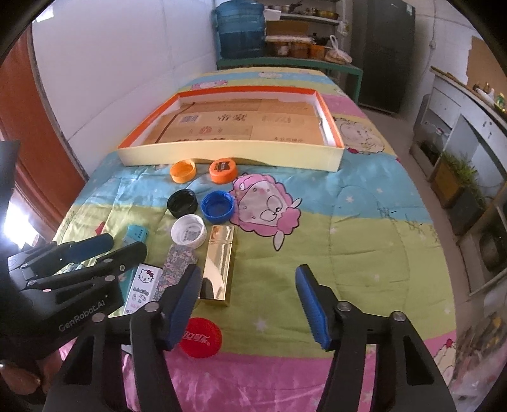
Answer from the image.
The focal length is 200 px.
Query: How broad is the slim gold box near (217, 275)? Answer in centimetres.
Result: 2.0 cm
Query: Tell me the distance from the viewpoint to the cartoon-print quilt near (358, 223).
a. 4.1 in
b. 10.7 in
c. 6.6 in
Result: c
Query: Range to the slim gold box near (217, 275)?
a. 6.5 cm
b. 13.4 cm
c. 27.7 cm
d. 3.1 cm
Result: b
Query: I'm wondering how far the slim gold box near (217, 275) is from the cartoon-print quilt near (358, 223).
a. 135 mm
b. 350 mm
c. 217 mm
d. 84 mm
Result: a
